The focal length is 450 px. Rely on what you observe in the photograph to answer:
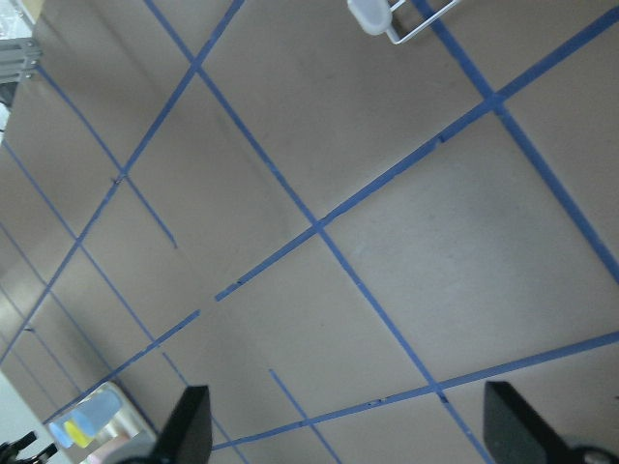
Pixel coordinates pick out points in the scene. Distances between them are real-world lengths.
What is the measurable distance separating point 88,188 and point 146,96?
0.248 meters

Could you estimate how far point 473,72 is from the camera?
0.381 meters

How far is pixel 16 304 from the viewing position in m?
1.143

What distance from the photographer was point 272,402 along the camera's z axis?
0.727m

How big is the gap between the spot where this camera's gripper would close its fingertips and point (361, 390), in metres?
0.477

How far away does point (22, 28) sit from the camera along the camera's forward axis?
675mm

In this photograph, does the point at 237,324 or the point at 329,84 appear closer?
the point at 329,84

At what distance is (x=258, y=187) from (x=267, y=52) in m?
0.158

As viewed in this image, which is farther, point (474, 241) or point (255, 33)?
point (255, 33)

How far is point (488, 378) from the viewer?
1.618 ft

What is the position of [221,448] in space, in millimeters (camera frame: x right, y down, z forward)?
(-176, 422, 876)

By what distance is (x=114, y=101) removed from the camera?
2.081 ft

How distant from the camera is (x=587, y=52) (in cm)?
33.5

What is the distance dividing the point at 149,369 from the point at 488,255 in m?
0.728

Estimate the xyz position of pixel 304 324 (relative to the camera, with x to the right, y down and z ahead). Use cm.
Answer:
(-1.0, 12.6, 61.4)

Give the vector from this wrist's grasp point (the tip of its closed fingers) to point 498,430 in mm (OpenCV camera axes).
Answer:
(44, 2, -26)

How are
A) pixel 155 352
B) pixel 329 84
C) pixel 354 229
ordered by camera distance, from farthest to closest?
pixel 155 352
pixel 354 229
pixel 329 84

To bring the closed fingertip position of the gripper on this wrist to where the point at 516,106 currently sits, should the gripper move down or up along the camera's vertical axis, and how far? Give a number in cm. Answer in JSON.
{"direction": "up", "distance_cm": 16.2}

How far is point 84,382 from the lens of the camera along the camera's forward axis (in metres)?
1.113

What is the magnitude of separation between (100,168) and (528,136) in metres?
0.621

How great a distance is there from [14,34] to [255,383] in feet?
2.166

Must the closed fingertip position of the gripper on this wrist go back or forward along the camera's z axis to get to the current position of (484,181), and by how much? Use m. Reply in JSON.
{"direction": "forward", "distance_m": 0.253}

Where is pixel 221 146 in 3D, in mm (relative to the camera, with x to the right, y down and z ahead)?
(-113, -108, 564)

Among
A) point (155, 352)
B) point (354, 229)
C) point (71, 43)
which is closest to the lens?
point (354, 229)

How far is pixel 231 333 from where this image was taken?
71.0 cm

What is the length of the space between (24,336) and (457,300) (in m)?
1.200

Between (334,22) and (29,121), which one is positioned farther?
(29,121)
